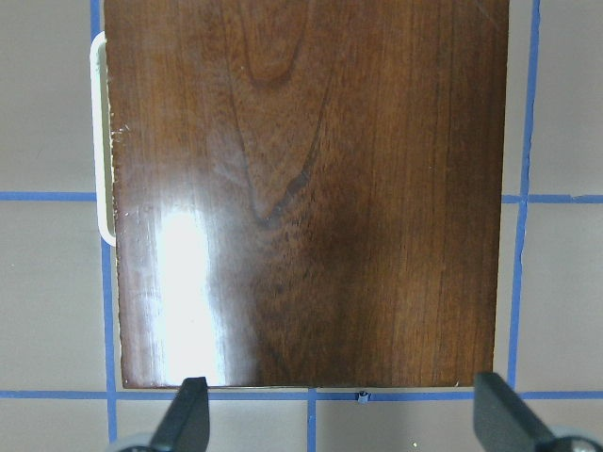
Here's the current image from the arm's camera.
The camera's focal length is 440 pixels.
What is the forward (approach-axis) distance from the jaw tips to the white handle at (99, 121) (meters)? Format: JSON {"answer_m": 0.191}
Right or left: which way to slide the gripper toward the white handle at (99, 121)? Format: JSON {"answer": "left"}
